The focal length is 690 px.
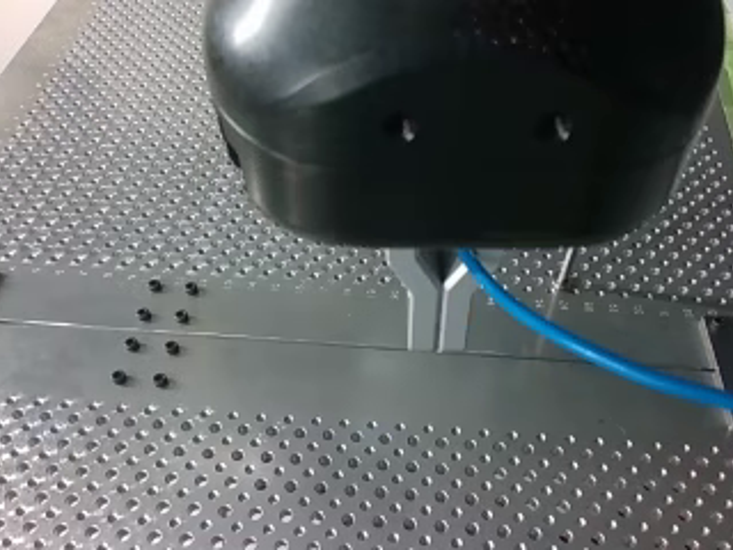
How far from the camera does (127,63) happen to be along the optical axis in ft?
2.650

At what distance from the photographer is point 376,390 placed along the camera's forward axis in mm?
512

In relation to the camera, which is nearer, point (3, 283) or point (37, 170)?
point (3, 283)

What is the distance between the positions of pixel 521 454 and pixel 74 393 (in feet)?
1.061

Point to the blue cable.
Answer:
(628, 372)

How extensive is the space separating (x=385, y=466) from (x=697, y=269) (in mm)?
327

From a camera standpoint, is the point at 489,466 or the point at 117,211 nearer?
the point at 489,466

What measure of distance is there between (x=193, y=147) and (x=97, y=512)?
14.89 inches

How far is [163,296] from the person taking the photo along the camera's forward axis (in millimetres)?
573

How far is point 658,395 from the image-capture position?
0.509 meters

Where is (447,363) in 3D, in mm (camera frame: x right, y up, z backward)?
(62, -68, -529)

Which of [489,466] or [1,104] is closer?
[489,466]

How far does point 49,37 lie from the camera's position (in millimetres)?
840

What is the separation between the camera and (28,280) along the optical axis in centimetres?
58.6

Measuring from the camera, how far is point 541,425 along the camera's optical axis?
49.2cm

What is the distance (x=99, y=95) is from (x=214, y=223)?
0.248 meters

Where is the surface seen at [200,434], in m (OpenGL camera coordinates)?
(-0.116, -0.112, -0.489)

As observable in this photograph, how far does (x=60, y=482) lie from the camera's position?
467 mm
